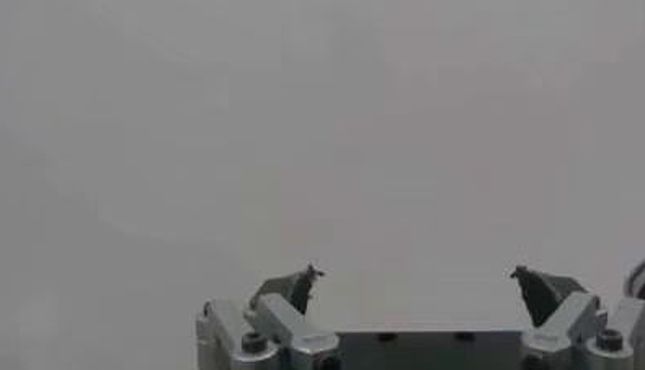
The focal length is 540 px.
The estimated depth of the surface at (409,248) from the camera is sixty-six centimetres.
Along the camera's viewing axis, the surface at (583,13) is sixty-two centimetres out.
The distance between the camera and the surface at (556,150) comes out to sixty-four centimetres.
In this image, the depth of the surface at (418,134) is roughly sixty-six centimetres.
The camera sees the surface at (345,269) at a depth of sixty-seven centimetres.
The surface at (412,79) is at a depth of sixty-five centimetres.
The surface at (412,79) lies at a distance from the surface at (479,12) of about twelve centimetres.
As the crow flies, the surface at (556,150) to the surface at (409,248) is twenty-two centimetres.
